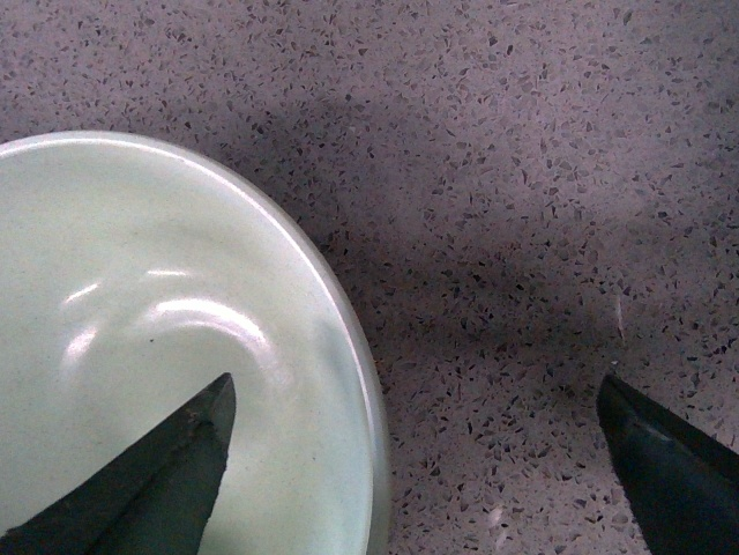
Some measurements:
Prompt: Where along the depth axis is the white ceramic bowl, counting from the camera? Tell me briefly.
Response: That's 13.4 cm.

